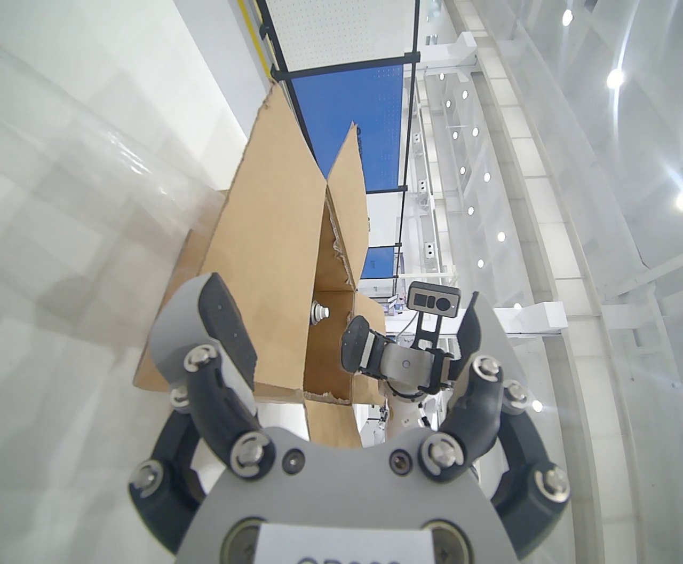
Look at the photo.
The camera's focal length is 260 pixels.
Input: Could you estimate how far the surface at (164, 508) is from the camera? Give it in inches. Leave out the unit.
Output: 2.4
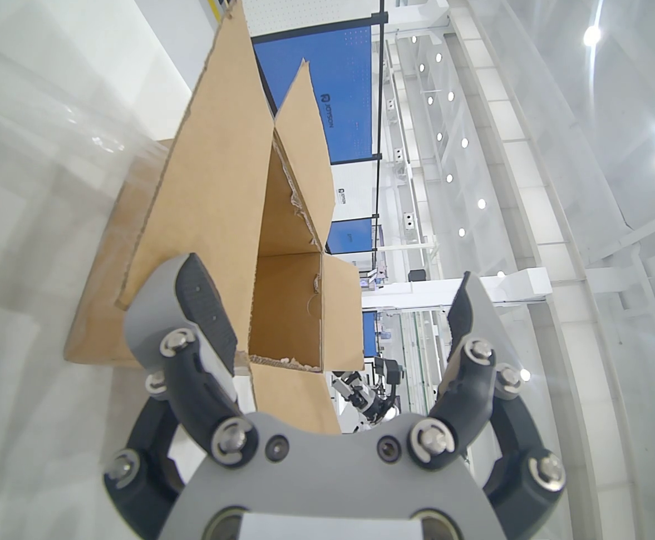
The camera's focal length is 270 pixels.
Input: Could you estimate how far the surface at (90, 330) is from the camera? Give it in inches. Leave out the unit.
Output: 8.5
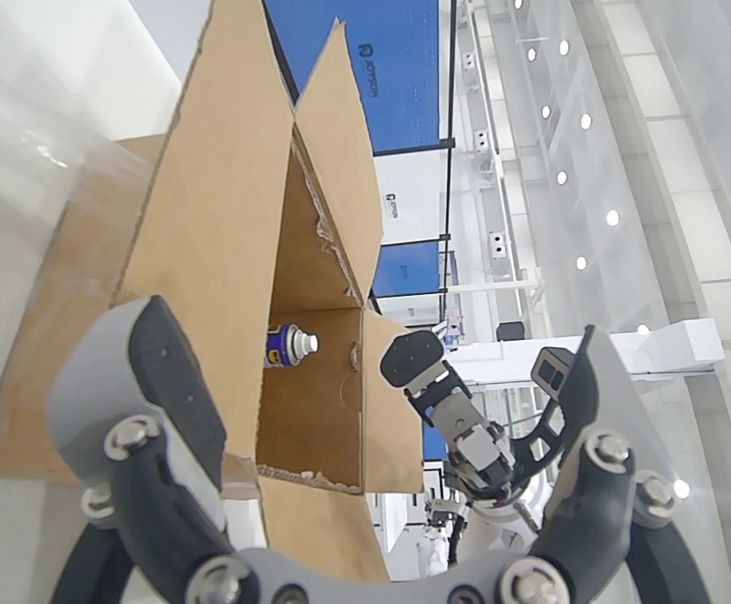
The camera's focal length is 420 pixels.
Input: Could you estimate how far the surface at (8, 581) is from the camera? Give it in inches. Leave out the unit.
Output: 9.0
